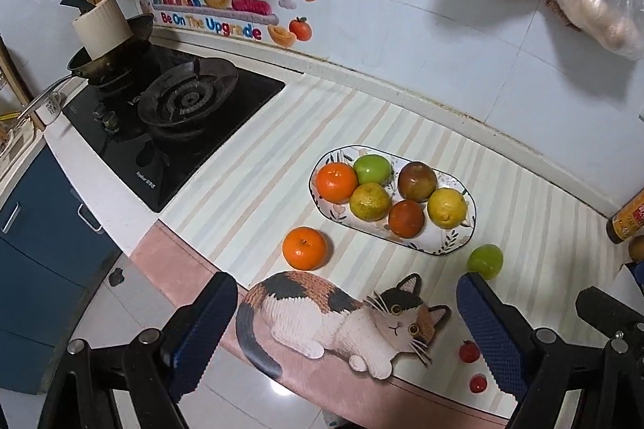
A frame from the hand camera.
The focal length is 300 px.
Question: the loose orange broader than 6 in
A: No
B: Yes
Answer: A

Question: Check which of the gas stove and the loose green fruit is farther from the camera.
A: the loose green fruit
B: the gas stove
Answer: B

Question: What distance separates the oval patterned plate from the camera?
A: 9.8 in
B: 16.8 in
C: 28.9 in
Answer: B

